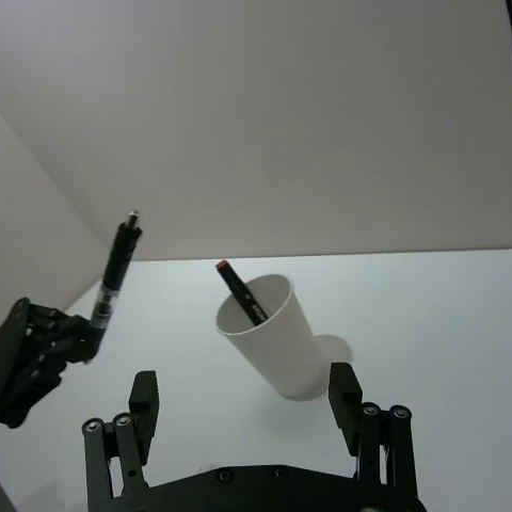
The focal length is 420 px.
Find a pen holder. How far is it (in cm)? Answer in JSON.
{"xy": [280, 346], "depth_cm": 40.1}
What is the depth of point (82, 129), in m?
0.804
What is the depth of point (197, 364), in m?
0.600
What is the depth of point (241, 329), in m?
0.449
